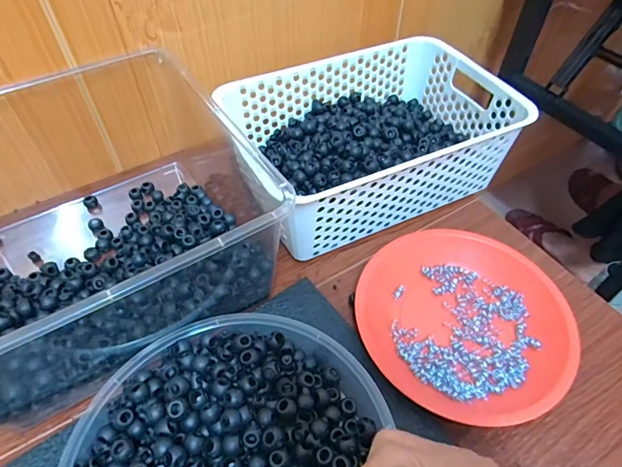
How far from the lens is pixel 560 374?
0.364 m

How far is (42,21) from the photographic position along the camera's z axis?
1.352 feet

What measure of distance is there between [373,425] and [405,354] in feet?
0.273

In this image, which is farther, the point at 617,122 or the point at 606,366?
the point at 617,122

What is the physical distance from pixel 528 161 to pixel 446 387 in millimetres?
1268

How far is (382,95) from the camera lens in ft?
1.942

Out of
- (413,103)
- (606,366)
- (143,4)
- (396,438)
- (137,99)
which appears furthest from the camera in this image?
(413,103)

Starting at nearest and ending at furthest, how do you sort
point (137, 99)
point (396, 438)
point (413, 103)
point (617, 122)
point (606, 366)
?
point (396, 438) < point (606, 366) < point (137, 99) < point (413, 103) < point (617, 122)

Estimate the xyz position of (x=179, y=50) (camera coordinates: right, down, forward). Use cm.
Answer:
(-15.3, -21.3, 49.9)

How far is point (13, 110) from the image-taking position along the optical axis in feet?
1.464

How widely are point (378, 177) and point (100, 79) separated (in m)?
0.328

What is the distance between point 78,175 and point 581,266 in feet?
3.392

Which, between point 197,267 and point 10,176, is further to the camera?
point 10,176

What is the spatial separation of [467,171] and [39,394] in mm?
451

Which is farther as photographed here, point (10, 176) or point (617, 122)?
point (617, 122)

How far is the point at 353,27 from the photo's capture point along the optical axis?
0.612 metres

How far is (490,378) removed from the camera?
37.8 cm

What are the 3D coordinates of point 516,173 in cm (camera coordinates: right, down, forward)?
(70.6, -20.6, 147.2)

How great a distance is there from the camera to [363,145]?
1.568ft

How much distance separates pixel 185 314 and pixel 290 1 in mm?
403

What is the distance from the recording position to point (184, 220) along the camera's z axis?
0.476 m

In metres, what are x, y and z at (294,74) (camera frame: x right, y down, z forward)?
(-0.019, -0.190, 0.514)

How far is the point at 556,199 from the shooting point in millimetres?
1398
